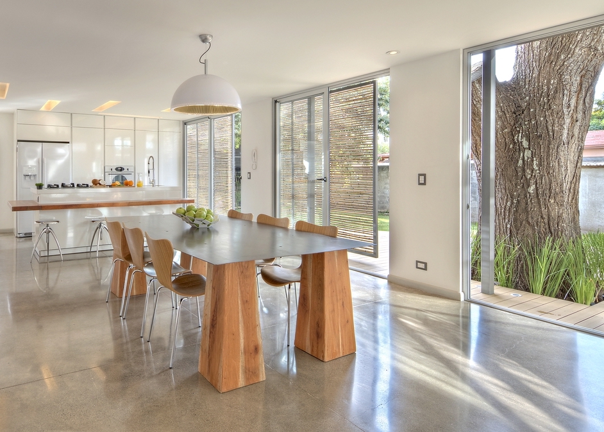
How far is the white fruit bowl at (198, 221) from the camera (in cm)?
379.5
